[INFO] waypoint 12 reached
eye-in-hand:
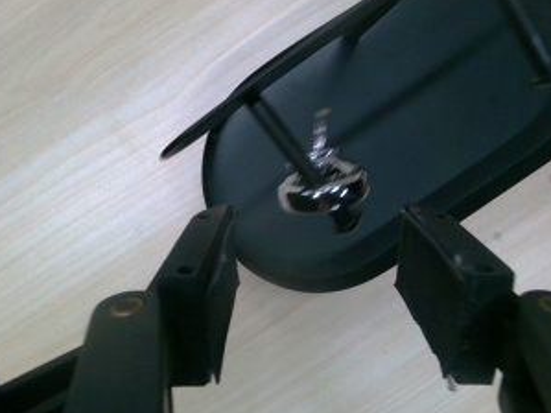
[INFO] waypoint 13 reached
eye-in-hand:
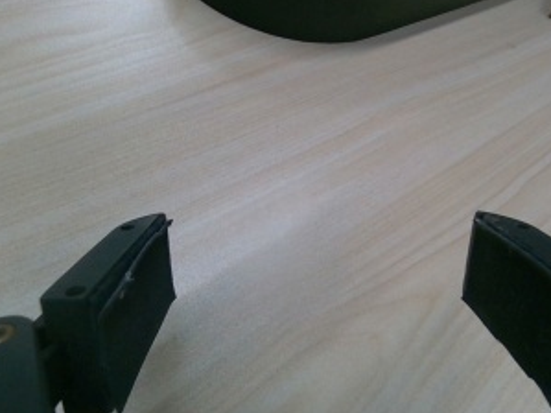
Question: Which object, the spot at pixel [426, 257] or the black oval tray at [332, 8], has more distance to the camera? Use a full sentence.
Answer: Comparing the black oval tray at [332, 8] and the spot at pixel [426, 257], the more distant object is the black oval tray at [332, 8].

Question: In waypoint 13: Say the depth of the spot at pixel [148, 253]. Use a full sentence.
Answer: Along the camera's viewing axis, the spot at pixel [148, 253] is 8.3 centimeters out.

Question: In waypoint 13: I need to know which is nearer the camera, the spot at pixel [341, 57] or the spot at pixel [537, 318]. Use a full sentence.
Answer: The spot at pixel [341, 57] and the spot at pixel [537, 318] differ in depth, and the closer of them is the spot at pixel [537, 318].

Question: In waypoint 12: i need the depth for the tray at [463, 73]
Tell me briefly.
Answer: The depth at the tray at [463, 73] is 27.8 centimeters.

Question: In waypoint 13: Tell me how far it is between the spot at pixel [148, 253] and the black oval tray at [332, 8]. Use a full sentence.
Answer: Measured point to point, the spot at pixel [148, 253] and the black oval tray at [332, 8] are 15.3 centimeters apart.

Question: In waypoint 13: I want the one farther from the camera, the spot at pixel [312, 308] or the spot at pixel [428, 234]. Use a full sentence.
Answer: Ranking the spot at pixel [312, 308] and the spot at pixel [428, 234] by depth, the farther comes out as the spot at pixel [428, 234].

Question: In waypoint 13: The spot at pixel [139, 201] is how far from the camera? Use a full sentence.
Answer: The estimated depth of the spot at pixel [139, 201] from the camera is 13.9 centimeters.

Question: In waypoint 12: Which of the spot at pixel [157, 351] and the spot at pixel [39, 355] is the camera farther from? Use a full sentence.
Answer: Given the spot at pixel [157, 351] and the spot at pixel [39, 355], the farther one from the lens is the spot at pixel [39, 355].

